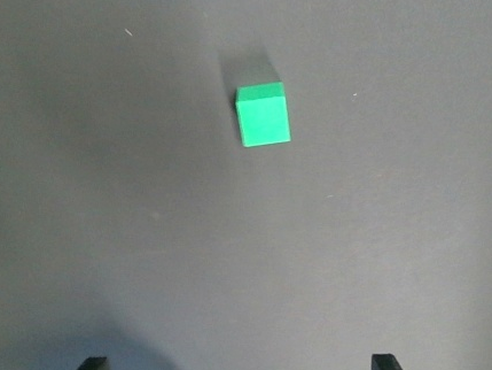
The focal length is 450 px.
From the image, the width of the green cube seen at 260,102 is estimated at 3.5 cm.
